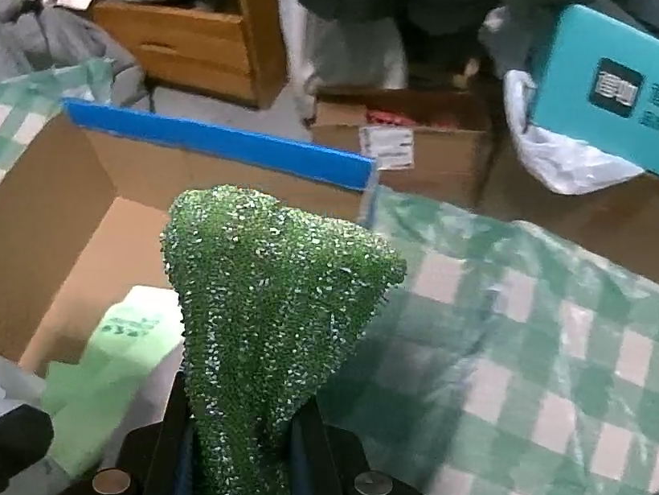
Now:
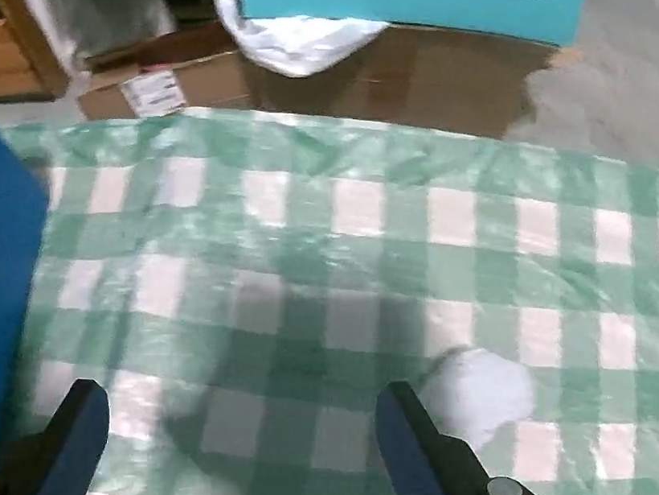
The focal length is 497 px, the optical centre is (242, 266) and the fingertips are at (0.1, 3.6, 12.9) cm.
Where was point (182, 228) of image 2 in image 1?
[514, 341]
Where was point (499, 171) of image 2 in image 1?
out of view
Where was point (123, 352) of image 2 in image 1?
[448, 448]
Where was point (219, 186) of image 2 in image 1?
[545, 309]
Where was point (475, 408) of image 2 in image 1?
out of view
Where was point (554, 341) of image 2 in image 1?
out of view
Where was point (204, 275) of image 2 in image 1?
[522, 390]
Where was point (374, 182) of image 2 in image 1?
[648, 338]
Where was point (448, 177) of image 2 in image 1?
out of view
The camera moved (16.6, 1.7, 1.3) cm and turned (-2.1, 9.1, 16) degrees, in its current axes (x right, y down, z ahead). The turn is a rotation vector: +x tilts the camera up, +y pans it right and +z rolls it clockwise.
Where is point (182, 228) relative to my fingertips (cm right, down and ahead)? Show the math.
Same point in image 1: (514, 341)
Lens distortion: too large to triangulate
Estimated depth ≈ 29.1 cm
Right of the camera = (x − centre x) × depth / focal length = (182 − 242) × 29.1 / 497 = -3.5 cm
Down from the camera = (y − centre y) × depth / focal length = (228 − 266) × 29.1 / 497 = -2.2 cm
Offset = (right, down, depth) − fingertips = (-3.5, -2.2, 29.1) − (0.1, 3.6, 12.9) = (-3.6, -5.8, 16.2) cm
Is that point where the fingertips would close? no
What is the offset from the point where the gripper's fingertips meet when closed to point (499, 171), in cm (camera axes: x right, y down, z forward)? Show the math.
Same point in image 1: out of view, so can't triangulate
Estimated depth ≈ 28.0 cm
Right of the camera ≈ 16.3 cm
Down from the camera ≈ -6.0 cm
Offset = (right, down, depth) − fingertips = (16.3, -6.0, 28.0) − (0.1, 3.6, 12.9) = (16.2, -9.6, 15.1) cm
Is that point where the fingertips would close? no
